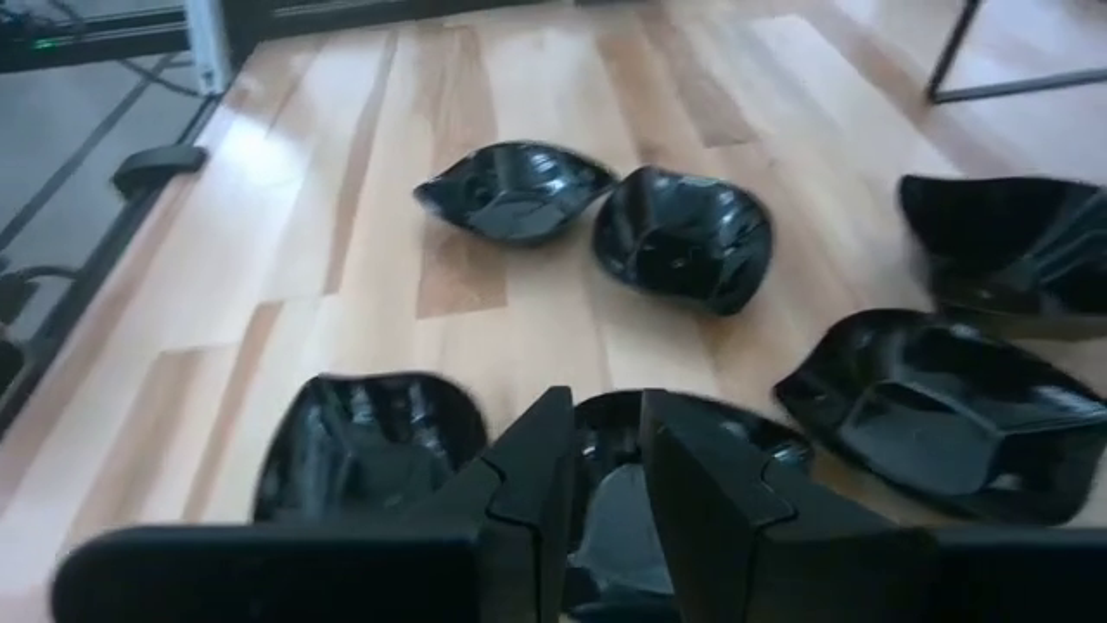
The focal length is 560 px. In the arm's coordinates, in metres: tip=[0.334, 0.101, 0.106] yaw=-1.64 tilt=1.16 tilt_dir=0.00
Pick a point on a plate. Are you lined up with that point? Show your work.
Plate: pixel (620, 523)
Where the gripper would land if it went straight down: (637, 583)
Offset right in the picture ≈ -0.004 m
Offset up in the picture ≈ 0.020 m
Picture right, in the arm's axes = (cos(yaw), sin(yaw)) = (cos(-1.64), sin(-1.64)) = (-0.069, -0.998)
Picture up, in the arm's axes = (-sin(yaw), cos(yaw)) = (0.998, -0.069)
Move = offset right · picture right + offset up · picture up = -0.004 · (-0.069, -0.998) + 0.020 · (0.998, -0.069) = (0.020, 0.003) m
New position = tip + move = (0.334, 0.101) + (0.020, 0.003) = (0.354, 0.104) m
Length of the move = √(0.020² + 0.003²) = 0.02022 m
Lined up (within 0.02 m)? 0.02022 ≥ 0.02, so no
